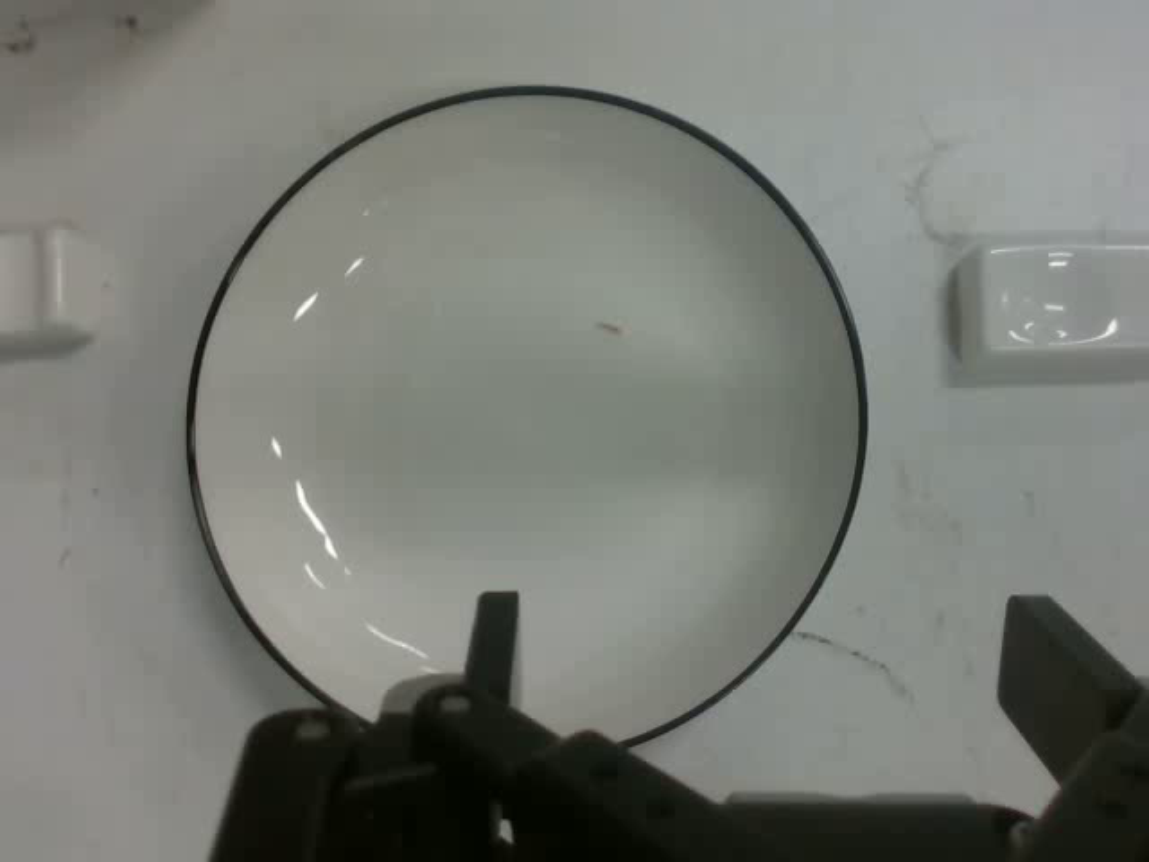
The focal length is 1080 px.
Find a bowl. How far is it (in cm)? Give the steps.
Location: (521, 394)
Opposite edges: (192, 370), (864, 446)
Apparent size = sqrt((864 - 192)^2 + (446 - 370)^2) = 676 px
Physical size ≈ 18.7 cm
Depth = focal length * physical size / apparent size = 1080 * 18.7 / 676 = 29.9 cm
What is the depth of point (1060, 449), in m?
0.309
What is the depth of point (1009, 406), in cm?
31.1
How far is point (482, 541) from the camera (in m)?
0.315
